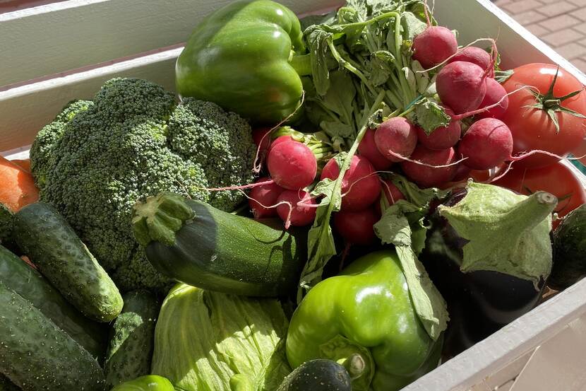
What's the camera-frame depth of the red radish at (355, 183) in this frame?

Roughly 50.6 centimetres.

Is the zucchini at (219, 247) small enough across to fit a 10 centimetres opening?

Yes.

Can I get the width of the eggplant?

Roughly 7.5 centimetres.

